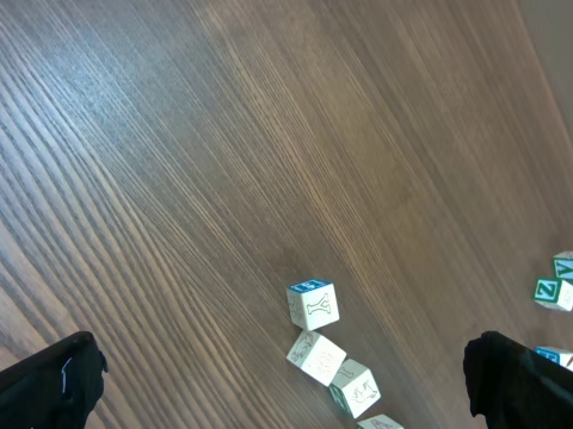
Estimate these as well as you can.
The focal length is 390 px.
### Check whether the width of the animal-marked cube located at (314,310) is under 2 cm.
no

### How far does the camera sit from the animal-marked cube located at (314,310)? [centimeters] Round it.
about 30 cm

